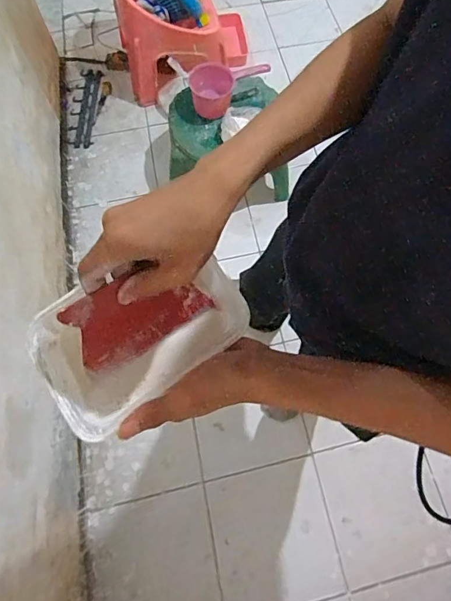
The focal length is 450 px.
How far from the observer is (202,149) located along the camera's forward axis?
4.162ft

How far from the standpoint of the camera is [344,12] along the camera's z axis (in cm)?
178.1

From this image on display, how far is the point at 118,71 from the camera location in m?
1.77

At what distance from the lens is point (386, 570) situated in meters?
1.28

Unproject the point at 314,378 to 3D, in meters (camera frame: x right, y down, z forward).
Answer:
(0.076, 0.052, 0.404)

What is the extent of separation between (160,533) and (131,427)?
3.412 ft

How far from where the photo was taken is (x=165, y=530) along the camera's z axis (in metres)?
1.32

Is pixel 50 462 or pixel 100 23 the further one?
pixel 100 23

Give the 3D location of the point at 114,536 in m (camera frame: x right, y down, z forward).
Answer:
(-0.273, 0.538, 1.313)

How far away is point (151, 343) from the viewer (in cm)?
42.4

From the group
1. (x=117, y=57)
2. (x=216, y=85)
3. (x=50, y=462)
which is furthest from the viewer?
(x=117, y=57)

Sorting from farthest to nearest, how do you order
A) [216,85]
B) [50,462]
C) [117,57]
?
[117,57] > [216,85] > [50,462]

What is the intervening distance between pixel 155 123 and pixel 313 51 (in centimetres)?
77.9

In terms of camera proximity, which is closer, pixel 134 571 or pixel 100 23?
pixel 134 571

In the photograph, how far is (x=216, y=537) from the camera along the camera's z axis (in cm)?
132.4

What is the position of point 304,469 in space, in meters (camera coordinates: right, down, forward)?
(0.219, 0.410, 1.364)

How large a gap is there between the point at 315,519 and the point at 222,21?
1834mm

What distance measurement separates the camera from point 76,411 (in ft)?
1.33

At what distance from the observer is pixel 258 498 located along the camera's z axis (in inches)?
53.18

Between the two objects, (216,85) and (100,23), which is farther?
(100,23)

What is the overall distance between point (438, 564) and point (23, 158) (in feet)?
4.88

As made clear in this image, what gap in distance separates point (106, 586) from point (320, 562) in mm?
521

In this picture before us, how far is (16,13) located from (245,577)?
165.4 cm
